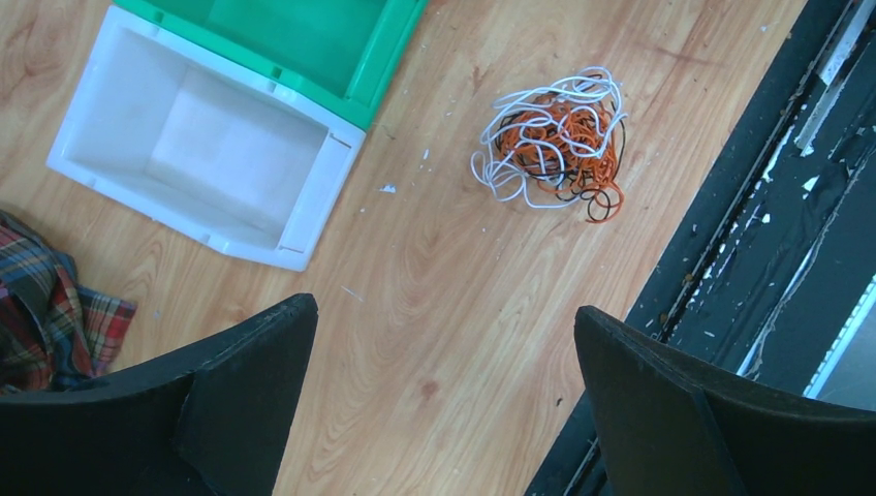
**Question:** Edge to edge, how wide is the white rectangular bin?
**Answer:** 11.5 cm wide.

